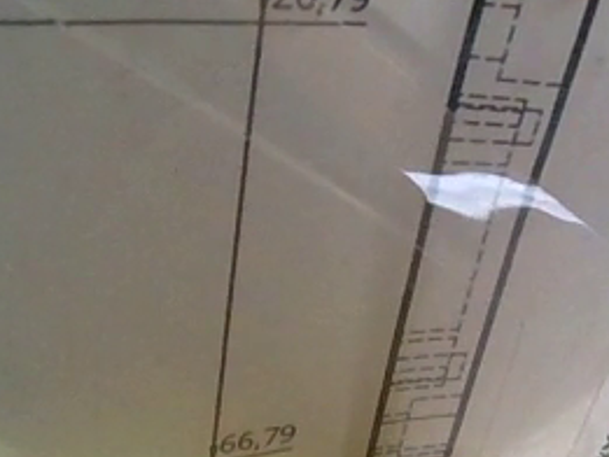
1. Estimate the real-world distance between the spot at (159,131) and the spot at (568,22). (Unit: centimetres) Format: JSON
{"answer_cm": 3.2}
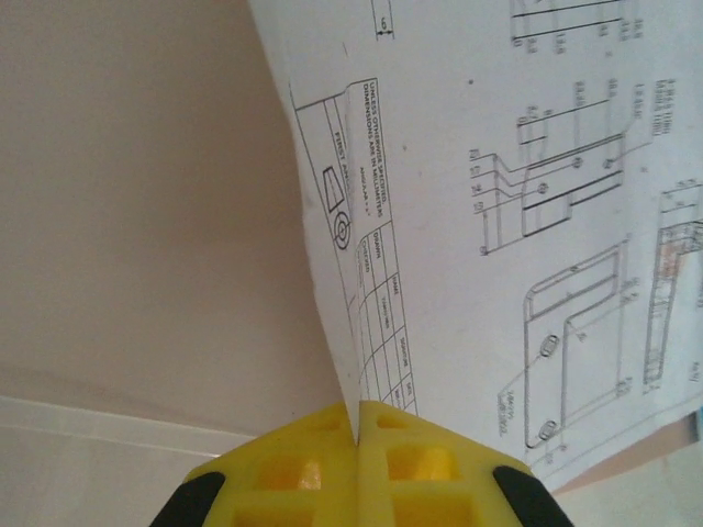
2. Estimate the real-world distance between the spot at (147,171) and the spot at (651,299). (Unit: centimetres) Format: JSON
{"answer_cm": 18.4}
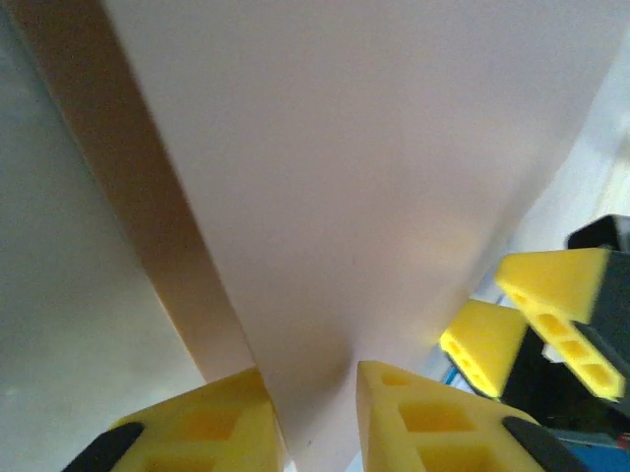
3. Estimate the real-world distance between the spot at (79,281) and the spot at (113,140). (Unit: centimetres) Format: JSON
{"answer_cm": 2.8}
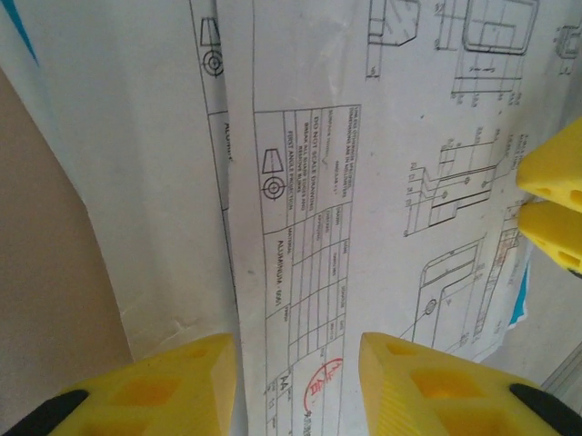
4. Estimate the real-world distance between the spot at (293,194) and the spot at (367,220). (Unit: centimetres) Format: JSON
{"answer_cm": 3.6}
